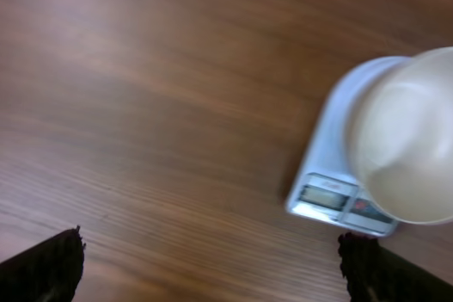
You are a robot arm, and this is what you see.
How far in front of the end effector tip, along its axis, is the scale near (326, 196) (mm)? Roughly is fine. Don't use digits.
Two hundred twenty-one millimetres.
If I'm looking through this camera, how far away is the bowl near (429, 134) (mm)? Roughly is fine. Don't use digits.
Three hundred twenty-six millimetres.
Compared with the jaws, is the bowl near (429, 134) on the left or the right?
Right.
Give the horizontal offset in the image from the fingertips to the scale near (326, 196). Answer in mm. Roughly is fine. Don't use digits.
Right one hundred thirty-six millimetres.
